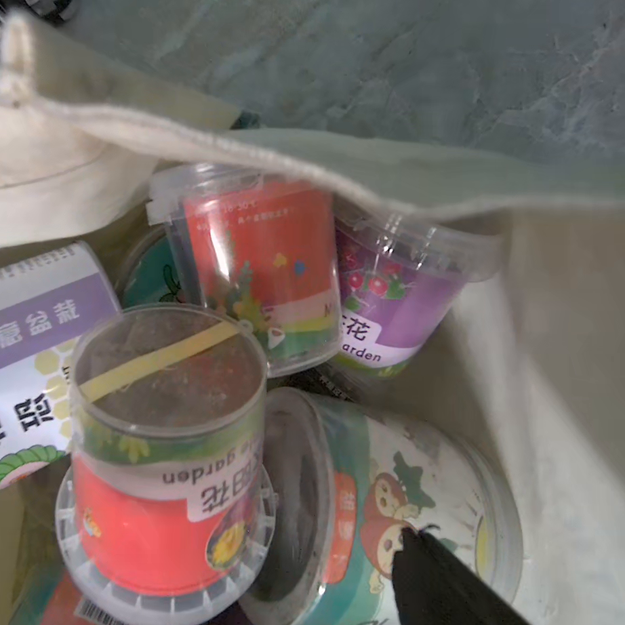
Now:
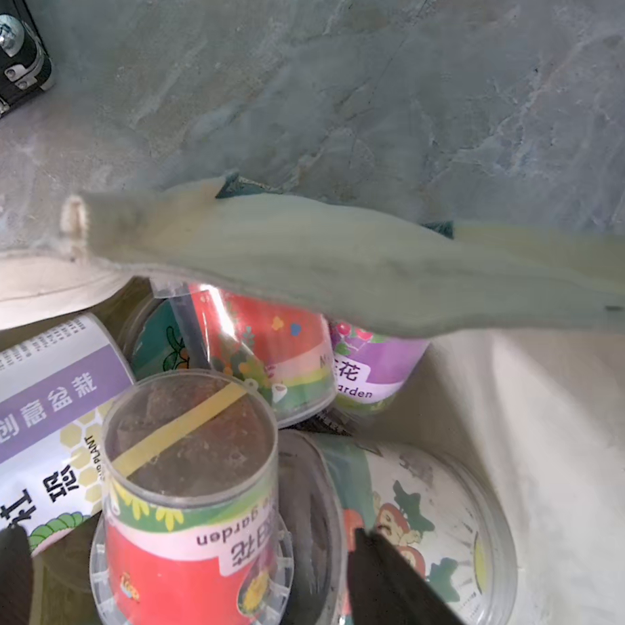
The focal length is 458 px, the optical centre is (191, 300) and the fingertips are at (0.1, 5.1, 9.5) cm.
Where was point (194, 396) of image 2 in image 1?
[180, 331]
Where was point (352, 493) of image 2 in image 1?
[348, 457]
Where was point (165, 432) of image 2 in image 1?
[142, 361]
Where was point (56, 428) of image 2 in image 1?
[32, 353]
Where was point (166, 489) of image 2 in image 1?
[134, 419]
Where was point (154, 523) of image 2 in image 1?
[117, 454]
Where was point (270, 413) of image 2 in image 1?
[261, 356]
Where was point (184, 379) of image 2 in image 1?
[173, 314]
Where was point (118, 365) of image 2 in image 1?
[105, 294]
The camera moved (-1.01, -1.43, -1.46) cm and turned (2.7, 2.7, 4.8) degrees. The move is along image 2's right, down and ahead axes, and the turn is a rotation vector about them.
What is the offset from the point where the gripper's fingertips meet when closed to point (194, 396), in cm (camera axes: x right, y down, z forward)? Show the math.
Same point in image 1: (180, 331)
Lens distortion: small, but non-square pixels can throw off triangulation
Estimated depth: about 15.3 cm
Right of the camera: about 0.1 cm
Down from the camera: about 3.0 cm
From the fingertips = (right, down, depth) - fingertips = (0.1, 3.0, 15.3) - (0.1, 5.1, 9.5) = (0.0, -2.1, 5.8) cm
Is that point where the fingertips would close? no
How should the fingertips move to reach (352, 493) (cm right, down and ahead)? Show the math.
Same point in image 1: (348, 457)
Lens distortion: small, but non-square pixels can throw off triangulation
Estimated depth: about 17.2 cm
Right of the camera: about 6.0 cm
Down from the camera: about 6.8 cm
From the fingertips = (right, down, depth) - fingertips = (6.0, 6.8, 17.2) - (0.1, 5.1, 9.5) = (5.9, 1.7, 7.7) cm
Is that point where the fingertips would close? no
